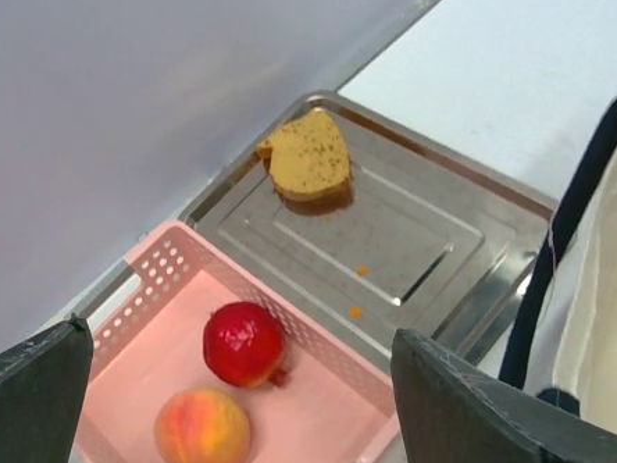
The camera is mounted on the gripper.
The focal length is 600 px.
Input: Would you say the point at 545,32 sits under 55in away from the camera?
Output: Yes
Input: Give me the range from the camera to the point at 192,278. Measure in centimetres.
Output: 62.7cm
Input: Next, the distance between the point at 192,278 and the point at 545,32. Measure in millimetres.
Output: 489mm
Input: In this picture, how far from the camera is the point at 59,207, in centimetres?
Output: 58.9cm
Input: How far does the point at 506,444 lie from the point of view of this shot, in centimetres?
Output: 8.1cm
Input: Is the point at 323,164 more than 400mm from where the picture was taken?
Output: Yes
